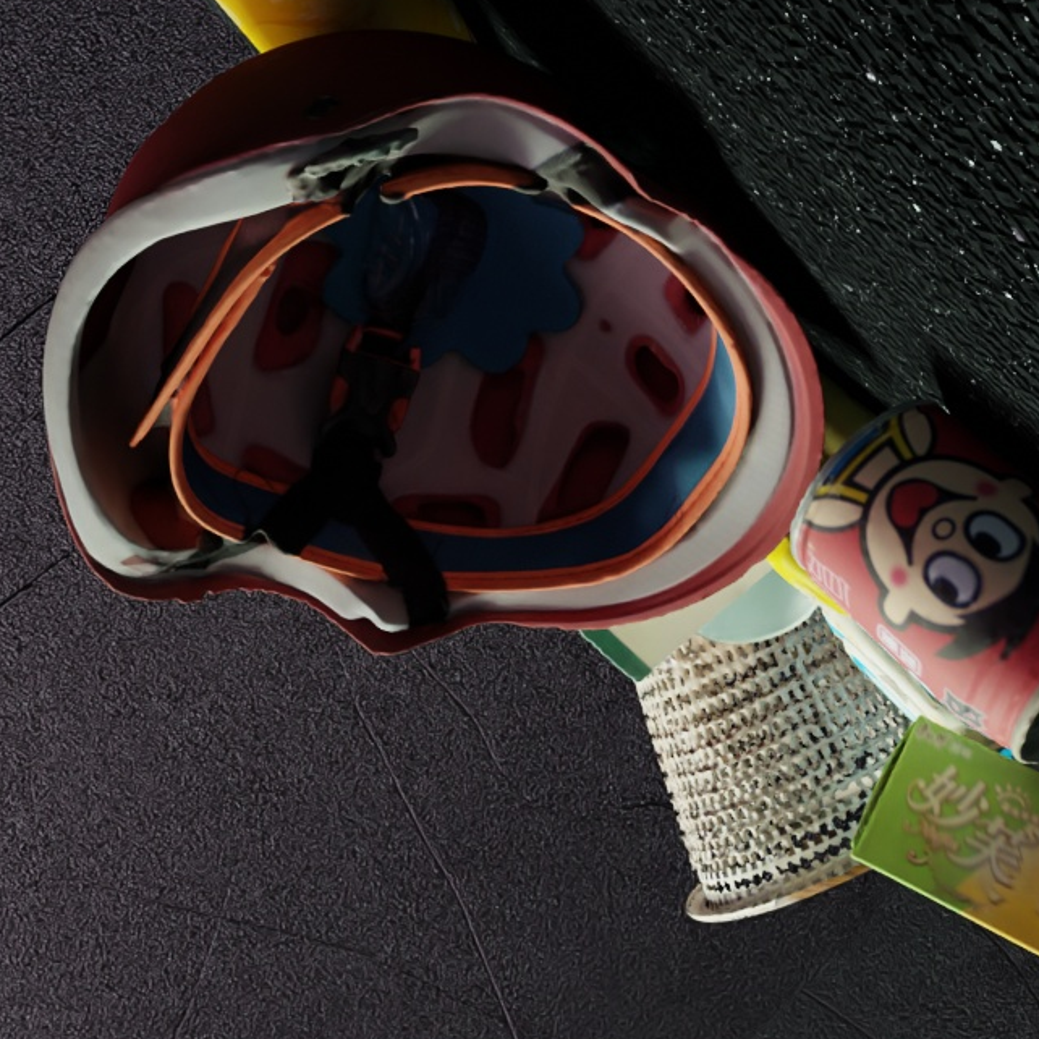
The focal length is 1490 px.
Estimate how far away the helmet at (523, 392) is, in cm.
50.4
